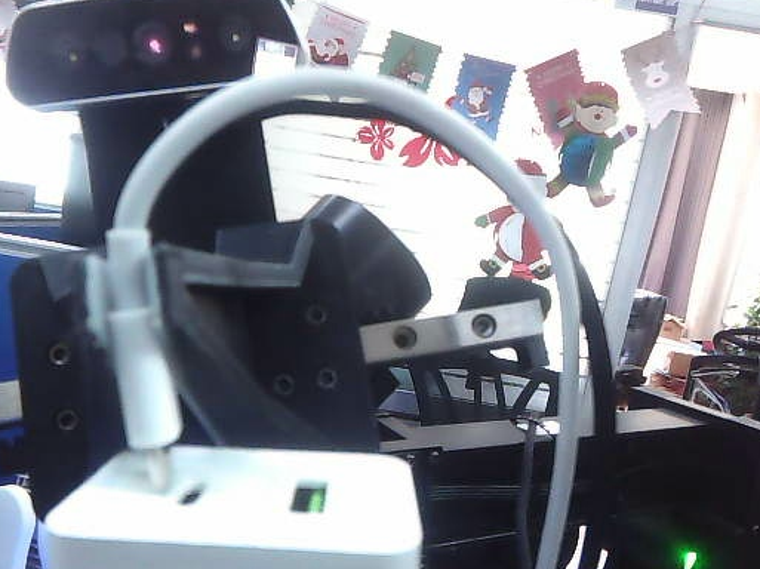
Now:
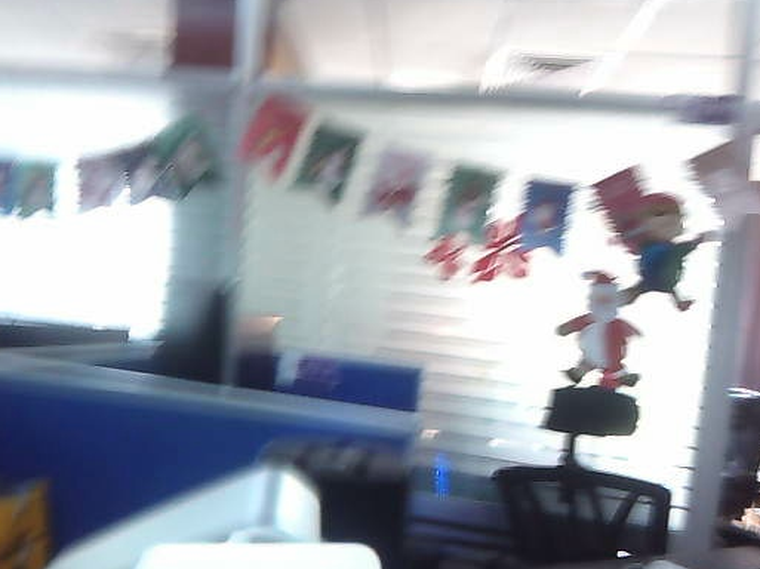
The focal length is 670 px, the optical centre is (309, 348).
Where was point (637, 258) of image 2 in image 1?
[565, 149]
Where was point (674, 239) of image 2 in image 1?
[602, 131]
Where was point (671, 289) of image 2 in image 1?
[596, 183]
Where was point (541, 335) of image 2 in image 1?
[458, 227]
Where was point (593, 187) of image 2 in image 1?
[528, 71]
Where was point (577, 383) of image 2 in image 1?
[492, 274]
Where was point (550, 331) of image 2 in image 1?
[470, 221]
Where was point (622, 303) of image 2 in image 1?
[545, 195]
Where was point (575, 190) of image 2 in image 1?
[510, 73]
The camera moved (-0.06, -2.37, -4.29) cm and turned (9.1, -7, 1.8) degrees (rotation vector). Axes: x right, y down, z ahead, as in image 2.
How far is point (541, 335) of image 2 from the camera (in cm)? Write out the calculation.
Match in image 1: (458, 227)
Lens distortion: small
Corrected for the turn = (458, 227) rotated by (-9.1, 7, -1.8) degrees = (541, 327)
Parallax in y = 327 - 335 = -8 px, too small to triangulate
Estimated depth ~ 171.6 cm
